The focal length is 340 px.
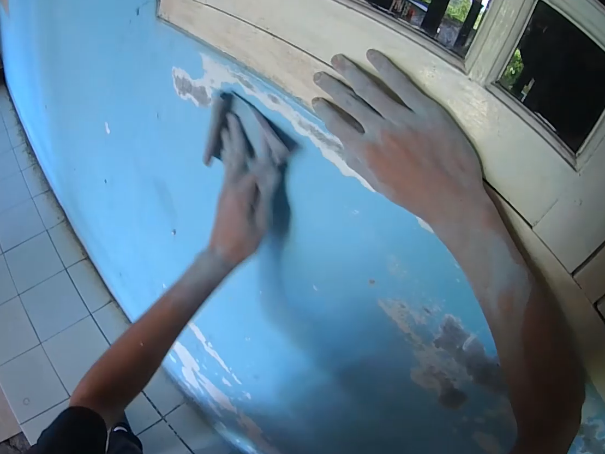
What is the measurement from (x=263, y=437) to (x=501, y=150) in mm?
970

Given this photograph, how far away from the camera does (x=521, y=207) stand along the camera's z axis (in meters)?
0.221

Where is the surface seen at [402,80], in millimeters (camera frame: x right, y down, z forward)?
(78, -106, 226)

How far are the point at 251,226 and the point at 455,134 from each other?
0.227 metres

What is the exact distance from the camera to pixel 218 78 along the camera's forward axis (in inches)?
14.28

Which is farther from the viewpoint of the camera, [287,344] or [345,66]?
[287,344]

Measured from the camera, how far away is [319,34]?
26.2 centimetres

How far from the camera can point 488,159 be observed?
225mm

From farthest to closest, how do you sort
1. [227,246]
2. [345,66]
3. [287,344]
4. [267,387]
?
[267,387]
[287,344]
[227,246]
[345,66]

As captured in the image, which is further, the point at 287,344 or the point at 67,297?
the point at 67,297

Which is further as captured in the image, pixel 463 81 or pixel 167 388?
pixel 167 388

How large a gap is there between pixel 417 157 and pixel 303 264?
22.5 cm

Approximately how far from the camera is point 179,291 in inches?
13.55

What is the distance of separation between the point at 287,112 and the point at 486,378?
350 millimetres

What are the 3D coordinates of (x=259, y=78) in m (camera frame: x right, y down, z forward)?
(-0.041, -0.156, 0.328)

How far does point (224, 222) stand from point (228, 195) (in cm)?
3.0

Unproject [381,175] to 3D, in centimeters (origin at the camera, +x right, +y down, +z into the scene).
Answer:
(6.0, -3.7, 24.5)

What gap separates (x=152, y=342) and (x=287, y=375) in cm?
31.6

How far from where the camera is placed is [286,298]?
1.532ft

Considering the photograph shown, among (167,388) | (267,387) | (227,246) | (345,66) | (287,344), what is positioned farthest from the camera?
(167,388)

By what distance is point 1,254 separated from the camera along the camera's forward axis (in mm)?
1293

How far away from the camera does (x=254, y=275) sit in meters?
0.503

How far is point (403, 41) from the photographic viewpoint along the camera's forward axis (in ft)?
0.731
